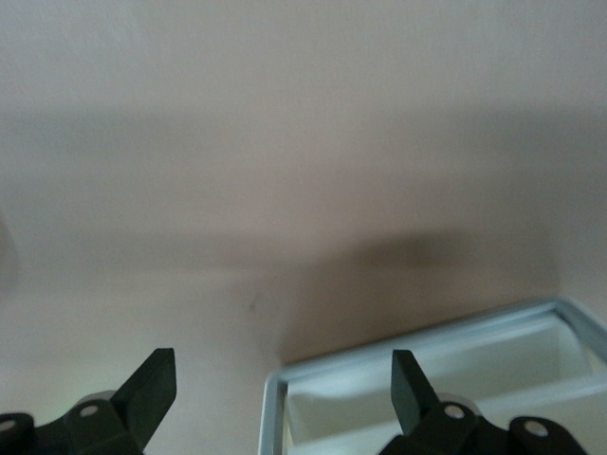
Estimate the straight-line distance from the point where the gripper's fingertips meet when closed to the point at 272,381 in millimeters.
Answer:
194

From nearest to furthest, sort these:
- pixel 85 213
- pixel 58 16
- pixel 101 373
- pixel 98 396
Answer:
pixel 98 396 → pixel 58 16 → pixel 85 213 → pixel 101 373

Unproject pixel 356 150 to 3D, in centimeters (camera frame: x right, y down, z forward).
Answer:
(3.7, -6.0, 27.1)

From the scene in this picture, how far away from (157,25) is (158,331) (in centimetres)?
25.3

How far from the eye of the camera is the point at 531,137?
267 mm

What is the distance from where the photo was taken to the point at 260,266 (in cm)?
31.2

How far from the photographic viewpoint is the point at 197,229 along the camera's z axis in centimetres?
29.8

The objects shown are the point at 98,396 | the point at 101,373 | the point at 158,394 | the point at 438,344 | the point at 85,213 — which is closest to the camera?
the point at 98,396

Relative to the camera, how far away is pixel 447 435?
95 millimetres

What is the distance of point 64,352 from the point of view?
351 millimetres

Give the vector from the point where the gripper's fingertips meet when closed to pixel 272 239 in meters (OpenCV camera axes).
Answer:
(-0.017, -0.056, 0.137)

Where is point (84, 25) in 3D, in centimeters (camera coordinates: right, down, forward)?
(-14.5, -13.5, 23.8)

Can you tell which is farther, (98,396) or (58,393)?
(58,393)

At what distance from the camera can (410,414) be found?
124mm

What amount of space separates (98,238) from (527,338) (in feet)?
1.234

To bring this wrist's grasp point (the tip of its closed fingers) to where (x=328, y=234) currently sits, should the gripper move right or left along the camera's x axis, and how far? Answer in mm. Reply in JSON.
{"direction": "right", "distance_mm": 28}

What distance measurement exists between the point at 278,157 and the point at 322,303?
0.444 feet

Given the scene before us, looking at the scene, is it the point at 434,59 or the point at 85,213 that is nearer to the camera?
the point at 434,59

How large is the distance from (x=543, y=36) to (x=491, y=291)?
0.655 feet

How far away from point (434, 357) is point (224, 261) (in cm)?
20.4

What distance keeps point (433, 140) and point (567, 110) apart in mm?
95

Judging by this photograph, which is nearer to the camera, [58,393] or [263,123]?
[263,123]

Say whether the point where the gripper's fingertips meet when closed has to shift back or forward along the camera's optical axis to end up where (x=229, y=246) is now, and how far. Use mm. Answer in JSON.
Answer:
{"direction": "forward", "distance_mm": 140}

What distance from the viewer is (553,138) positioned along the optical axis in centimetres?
26.8

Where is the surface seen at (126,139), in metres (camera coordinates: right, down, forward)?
(-0.132, -0.068, 0.269)

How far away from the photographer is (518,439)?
0.094 m

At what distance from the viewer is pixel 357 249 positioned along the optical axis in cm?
30.5
